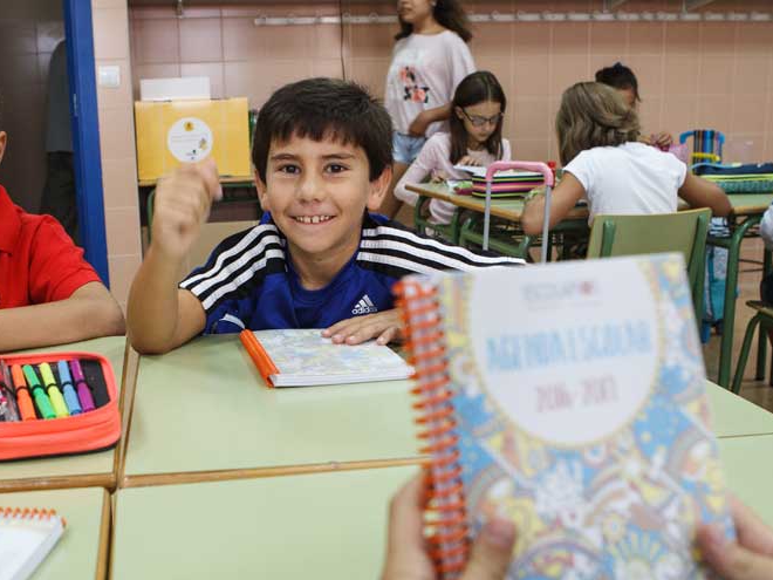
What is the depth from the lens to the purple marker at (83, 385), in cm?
114.2
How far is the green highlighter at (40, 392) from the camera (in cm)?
112.1
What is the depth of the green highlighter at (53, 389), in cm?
112.9
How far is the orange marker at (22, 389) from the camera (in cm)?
111.0
